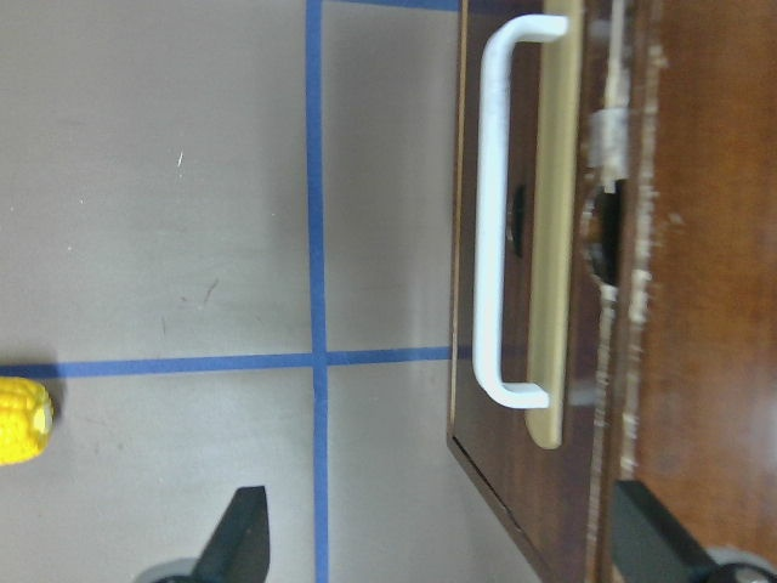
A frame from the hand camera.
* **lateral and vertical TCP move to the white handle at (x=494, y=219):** Right: 3 cm / up: 8 cm.
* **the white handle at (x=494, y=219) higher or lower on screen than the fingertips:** Higher.
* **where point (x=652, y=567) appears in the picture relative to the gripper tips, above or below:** Below.
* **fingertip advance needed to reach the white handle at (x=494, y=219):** 9 cm.
